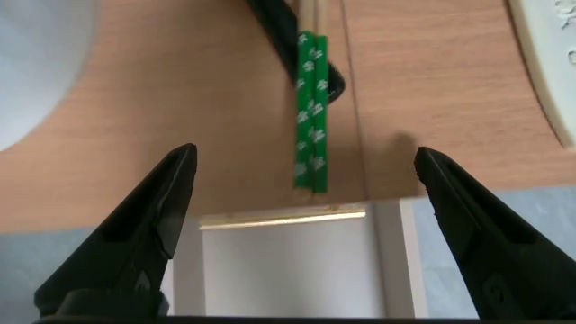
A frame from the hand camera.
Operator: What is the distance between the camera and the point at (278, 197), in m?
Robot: Estimated at 0.162 m.
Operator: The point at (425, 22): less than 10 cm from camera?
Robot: No.
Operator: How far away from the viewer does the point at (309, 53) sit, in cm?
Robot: Its depth is about 16.5 cm.
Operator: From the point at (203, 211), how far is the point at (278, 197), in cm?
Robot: Approximately 4.1 cm.
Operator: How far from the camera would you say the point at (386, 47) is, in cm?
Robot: Close to 17.4 cm.
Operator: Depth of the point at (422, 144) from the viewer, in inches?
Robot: 6.5 in or so.
